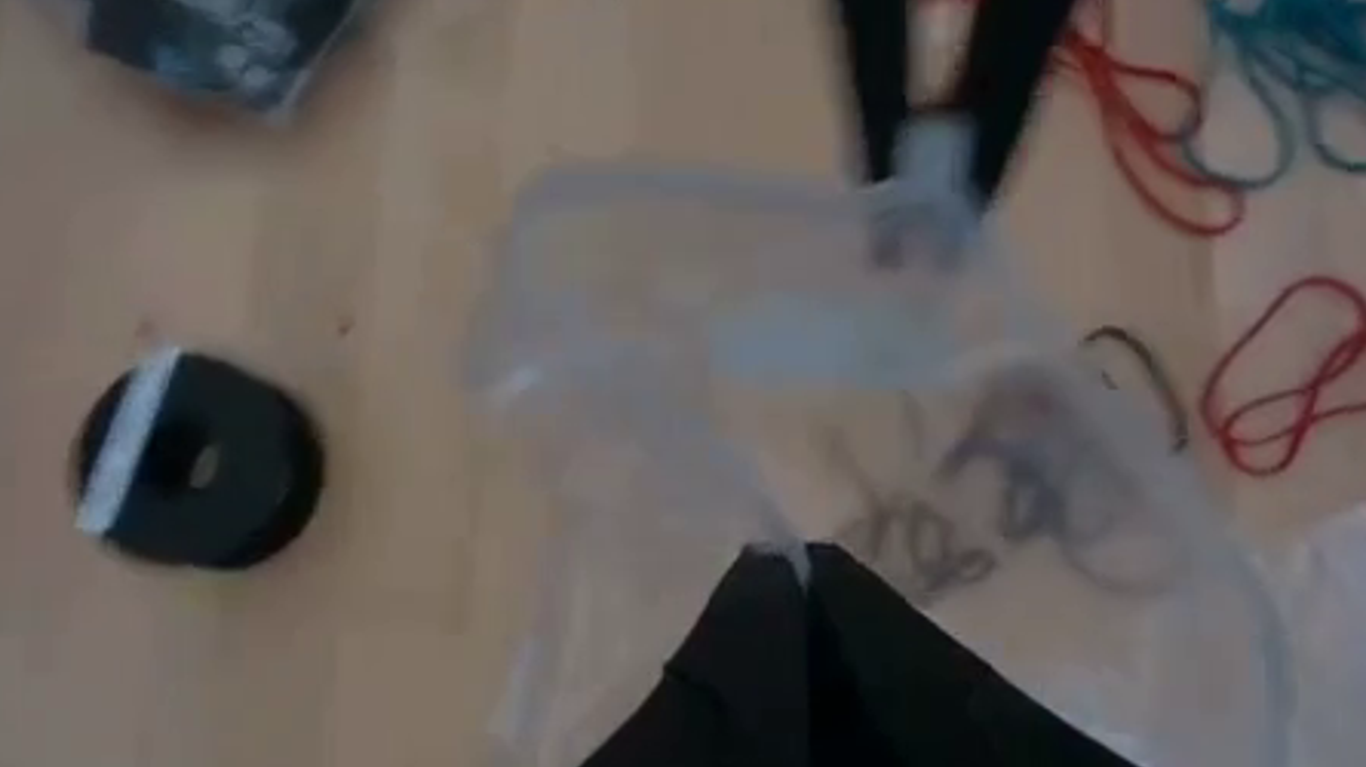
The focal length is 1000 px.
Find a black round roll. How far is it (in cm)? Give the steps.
Pixel: (228, 467)
Edges: (89, 414), (306, 522)
Span in the image = √((306 - 89)² + (522 - 414)²) = 242 px
Real span ≈ 7.3 cm
Distance from the camera = focal length × real span / span in the image = 1000 × 7.3 / 242 = 30.2 cm
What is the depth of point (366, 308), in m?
0.352
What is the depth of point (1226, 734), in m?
0.321
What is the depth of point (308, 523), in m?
0.336
